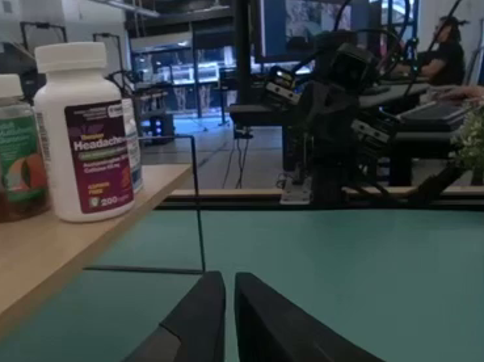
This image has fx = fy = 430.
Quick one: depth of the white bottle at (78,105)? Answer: 29.5 cm
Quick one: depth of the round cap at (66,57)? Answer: 29.3 cm
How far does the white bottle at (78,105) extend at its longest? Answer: 12.6 cm
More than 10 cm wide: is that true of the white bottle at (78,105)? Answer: no
